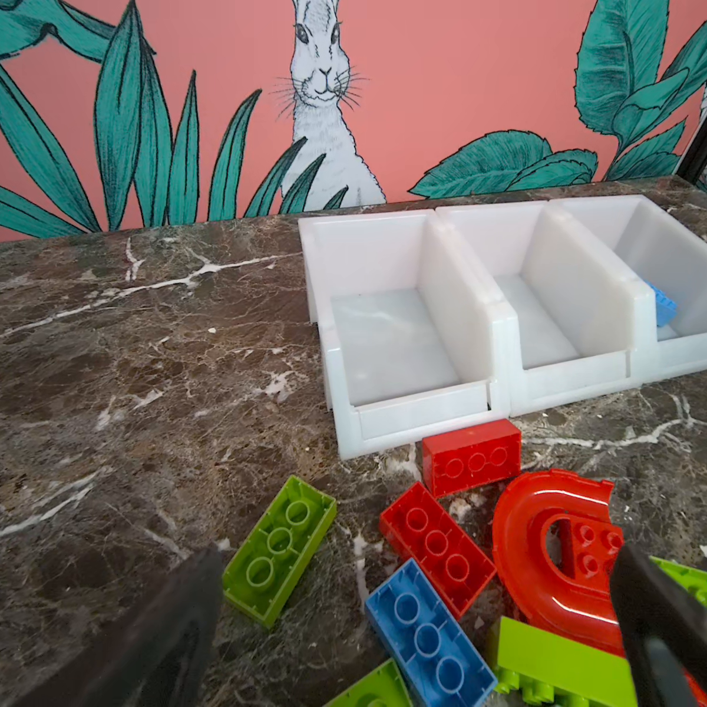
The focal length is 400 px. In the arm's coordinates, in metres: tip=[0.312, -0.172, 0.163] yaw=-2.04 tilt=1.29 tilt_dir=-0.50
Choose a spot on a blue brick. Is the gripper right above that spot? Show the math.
Blue brick: pixel (421, 634)
Going straight down, the gripper lands at: (377, 683)
Offset right in the image ≈ 0.020 m
Offset up in the image ≈ 0.017 m
Image right, in the arm's axes = (cos(yaw), sin(yaw)) = (cos(-2.04), sin(-2.04)) = (-0.452, -0.892)
Image up, in the arm's axes = (-sin(yaw), cos(yaw)) = (0.892, -0.452)
Move = offset right × image right + offset up × image up = 0.020 × (-0.452, -0.892) + 0.017 × (0.892, -0.452) = (0.006, -0.026) m
Target = tip + move = (0.312, -0.172) + (0.006, -0.026) = (0.318, -0.198) m
Distance to move = √(0.006² + (-0.026)²) = 0.027 m
Lined up (within 0.02 m)? 0.027 ≥ 0.02, so no
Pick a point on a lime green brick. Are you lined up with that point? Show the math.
Lime green brick: pixel (264, 570)
Going straight down, the gripper lands at: (377, 683)
Offset right in the image ≈ -0.062 m
Offset up in the image ≈ 0.043 m
Image right, in the arm's axes = (cos(yaw), sin(yaw)) = (cos(-2.04), sin(-2.04)) = (-0.452, -0.892)
Image up, in the arm's axes = (-sin(yaw), cos(yaw)) = (0.892, -0.452)
Move = offset right × image right + offset up × image up = -0.062 × (-0.452, -0.892) + 0.043 × (0.892, -0.452) = (0.066, 0.036) m
Target = tip + move = (0.312, -0.172) + (0.066, 0.036) = (0.378, -0.136) m
Distance to move = √(0.066² + 0.036²) = 0.075 m
Lined up (within 0.02 m)? 0.075 ≥ 0.02, so no
